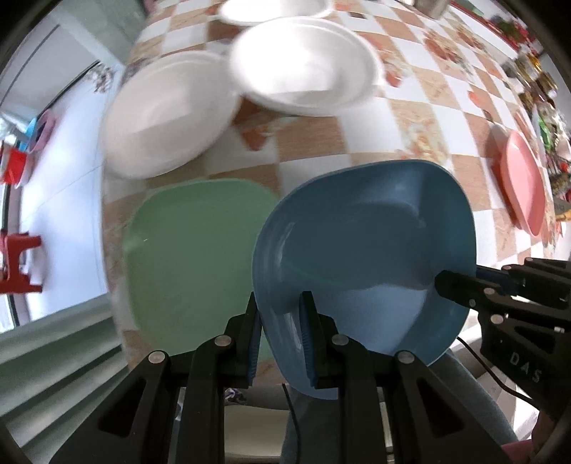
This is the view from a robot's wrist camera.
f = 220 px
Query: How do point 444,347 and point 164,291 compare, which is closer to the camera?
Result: Point 444,347
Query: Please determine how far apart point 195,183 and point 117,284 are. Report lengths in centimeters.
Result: 16.2 centimeters
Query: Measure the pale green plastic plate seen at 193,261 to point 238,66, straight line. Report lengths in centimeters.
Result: 21.4 centimeters
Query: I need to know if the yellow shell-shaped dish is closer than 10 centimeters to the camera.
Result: Not in view
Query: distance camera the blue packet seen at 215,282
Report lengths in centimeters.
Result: Not in this picture
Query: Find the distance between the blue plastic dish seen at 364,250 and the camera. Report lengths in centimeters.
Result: 13.2 centimeters
